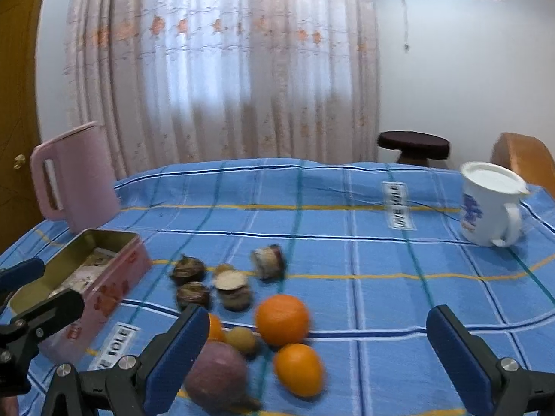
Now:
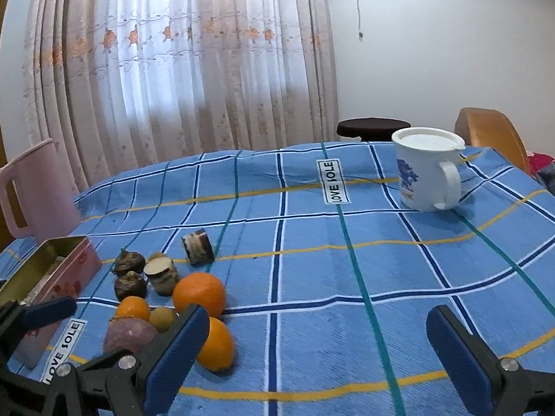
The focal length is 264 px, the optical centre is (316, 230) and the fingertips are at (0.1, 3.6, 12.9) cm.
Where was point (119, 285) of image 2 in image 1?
[183, 295]
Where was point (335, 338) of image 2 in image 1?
[418, 368]
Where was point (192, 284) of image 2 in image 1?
[278, 307]
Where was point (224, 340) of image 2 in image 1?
[313, 366]
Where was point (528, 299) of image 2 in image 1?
out of view
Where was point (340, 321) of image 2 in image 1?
[422, 351]
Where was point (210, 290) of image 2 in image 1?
[298, 315]
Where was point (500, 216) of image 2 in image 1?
[549, 259]
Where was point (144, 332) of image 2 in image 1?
[234, 359]
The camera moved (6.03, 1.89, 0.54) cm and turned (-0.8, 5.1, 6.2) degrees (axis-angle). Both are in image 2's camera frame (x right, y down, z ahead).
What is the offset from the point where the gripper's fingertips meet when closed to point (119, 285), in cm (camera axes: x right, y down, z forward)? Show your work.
In image 1: (183, 295)
Lens distortion: too large to triangulate
Estimated depth ~ 21.3 cm
Right of the camera ~ -20.4 cm
Down from the camera ~ 5.7 cm
From the fingertips = (right, down, depth) - fingertips = (-20.4, 5.7, 21.3) - (0.1, 3.6, 12.9) = (-20.5, 2.1, 8.4) cm
Between the fingers? no
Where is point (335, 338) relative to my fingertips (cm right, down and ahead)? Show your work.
In image 1: (418, 368)
Lens distortion: too large to triangulate
Estimated depth ~ 17.7 cm
Right of the camera ~ 1.3 cm
Down from the camera ~ 7.7 cm
From the fingertips = (right, down, depth) - fingertips = (1.3, 7.7, 17.7) - (0.1, 3.6, 12.9) = (1.2, 4.1, 4.8) cm
Between the fingers? no
